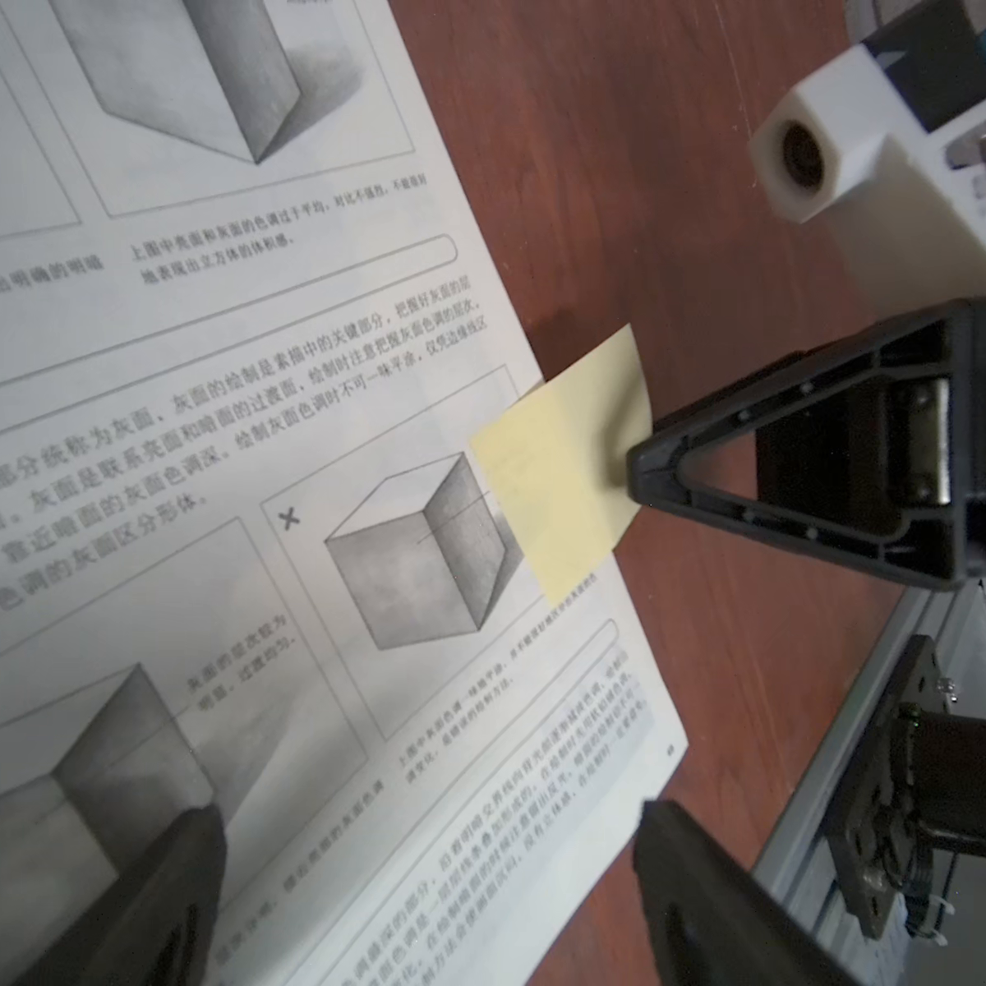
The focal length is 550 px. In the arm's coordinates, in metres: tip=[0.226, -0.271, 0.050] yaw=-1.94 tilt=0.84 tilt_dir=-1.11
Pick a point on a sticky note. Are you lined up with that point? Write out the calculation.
Sticky note: at (563, 479)
Spot straight below the gripper: (349, 760)
Offset right in the picture ≈ 0.072 m
Offset up in the picture ≈ 0.064 m
Picture right, in the arm's axes = (cos(yaw), sin(yaw)) = (cos(-1.94), sin(-1.94)) = (-0.361, -0.933)
Picture up, in the arm's axes = (-sin(yaw), cos(yaw)) = (0.933, -0.361)
Move = offset right * picture right + offset up * picture up = 0.072 * (-0.361, -0.933) + 0.064 * (0.933, -0.361) = (0.034, -0.090) m
New position = tip + move = (0.226, -0.271) + (0.034, -0.090) = (0.260, -0.361) m
Distance to move = sqrt(0.034^2 + (-0.090)^2) = 0.096 m
Lined up (within 0.02 m)? 0.096 >= 0.02, so no
